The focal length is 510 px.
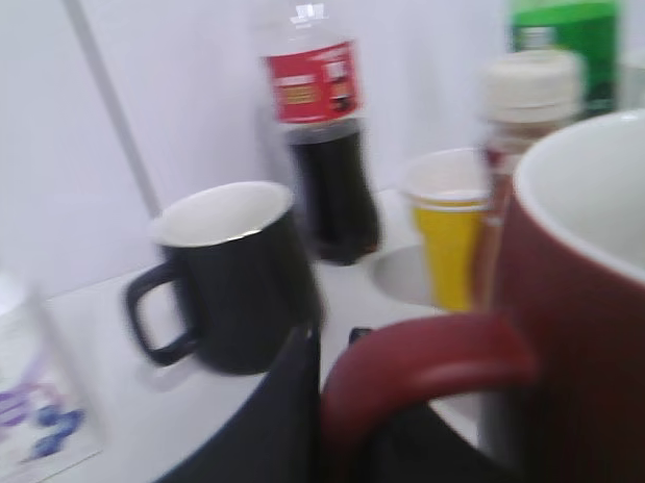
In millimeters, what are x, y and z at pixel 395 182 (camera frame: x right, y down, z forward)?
(70, -57, 493)

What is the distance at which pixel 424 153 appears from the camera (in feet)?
1.617

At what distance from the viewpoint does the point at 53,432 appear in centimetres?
24.8

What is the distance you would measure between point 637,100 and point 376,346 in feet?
1.397

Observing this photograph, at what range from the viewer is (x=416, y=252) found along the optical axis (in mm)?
380

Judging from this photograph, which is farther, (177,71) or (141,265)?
(141,265)

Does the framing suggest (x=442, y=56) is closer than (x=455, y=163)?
No

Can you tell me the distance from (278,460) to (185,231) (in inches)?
10.06

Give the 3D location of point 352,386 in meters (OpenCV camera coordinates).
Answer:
(0.004, 0.021, 0.076)

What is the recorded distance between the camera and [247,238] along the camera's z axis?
26.3 cm

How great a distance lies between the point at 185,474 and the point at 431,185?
10.42 inches

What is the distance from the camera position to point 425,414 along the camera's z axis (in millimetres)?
80

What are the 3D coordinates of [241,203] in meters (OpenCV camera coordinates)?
(-0.052, -0.024, 0.325)

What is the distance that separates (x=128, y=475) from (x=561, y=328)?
239 mm

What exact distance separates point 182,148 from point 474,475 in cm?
38.5

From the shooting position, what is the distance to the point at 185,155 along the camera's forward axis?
1.362 ft

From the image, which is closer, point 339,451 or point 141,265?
point 339,451

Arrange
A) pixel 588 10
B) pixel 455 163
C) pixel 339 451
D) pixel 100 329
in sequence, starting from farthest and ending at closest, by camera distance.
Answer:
pixel 100 329, pixel 455 163, pixel 588 10, pixel 339 451

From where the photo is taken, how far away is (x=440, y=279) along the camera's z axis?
307 millimetres

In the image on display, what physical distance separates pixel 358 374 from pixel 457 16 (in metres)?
0.449

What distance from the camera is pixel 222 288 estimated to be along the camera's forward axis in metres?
0.269

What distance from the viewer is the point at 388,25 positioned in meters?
0.431

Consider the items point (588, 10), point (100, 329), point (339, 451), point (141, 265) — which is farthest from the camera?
point (141, 265)
